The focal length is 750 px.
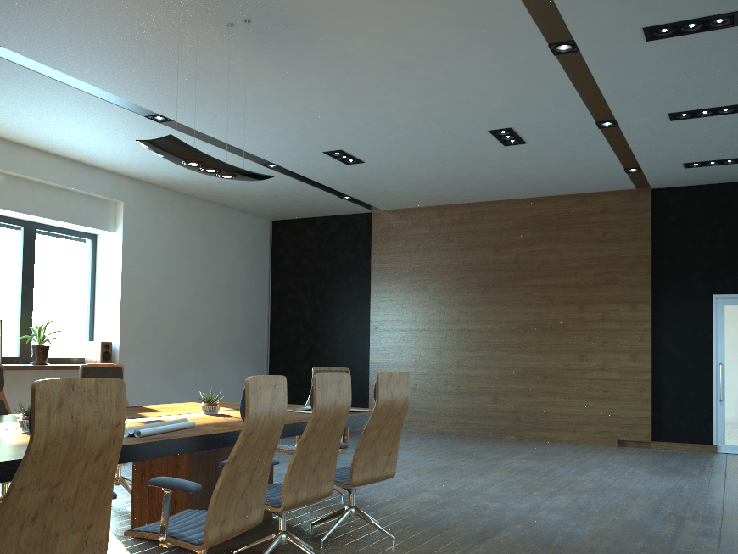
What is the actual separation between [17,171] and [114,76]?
9.61 feet

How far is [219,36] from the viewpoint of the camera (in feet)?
19.7

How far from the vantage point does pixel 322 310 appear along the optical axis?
13243mm

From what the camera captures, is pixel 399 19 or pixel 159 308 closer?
pixel 399 19

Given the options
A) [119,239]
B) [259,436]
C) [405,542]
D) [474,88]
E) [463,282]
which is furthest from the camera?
[463,282]

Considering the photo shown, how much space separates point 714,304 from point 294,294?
681 cm

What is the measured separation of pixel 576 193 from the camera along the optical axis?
11.4 metres

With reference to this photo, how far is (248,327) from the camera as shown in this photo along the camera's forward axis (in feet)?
43.1

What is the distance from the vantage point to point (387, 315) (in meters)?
12.6

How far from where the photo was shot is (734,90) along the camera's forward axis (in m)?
7.10

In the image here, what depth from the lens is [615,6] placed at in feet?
18.0

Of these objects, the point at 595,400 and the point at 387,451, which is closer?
the point at 387,451

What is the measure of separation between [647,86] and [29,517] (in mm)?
6377

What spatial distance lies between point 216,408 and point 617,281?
24.6 feet

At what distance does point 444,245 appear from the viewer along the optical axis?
1226cm

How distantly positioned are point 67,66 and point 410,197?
614 cm

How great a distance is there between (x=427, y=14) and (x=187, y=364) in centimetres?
759

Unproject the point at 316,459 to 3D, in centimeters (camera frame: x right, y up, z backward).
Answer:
(-29, -102, -414)

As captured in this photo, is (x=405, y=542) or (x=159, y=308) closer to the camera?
(x=405, y=542)

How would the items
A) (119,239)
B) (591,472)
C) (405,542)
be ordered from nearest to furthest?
(405,542), (591,472), (119,239)

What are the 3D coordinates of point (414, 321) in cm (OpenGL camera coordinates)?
(74, -74, -1235)

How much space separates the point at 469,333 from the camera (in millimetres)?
11908

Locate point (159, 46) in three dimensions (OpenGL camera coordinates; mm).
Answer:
(-1702, 1872, -6194)
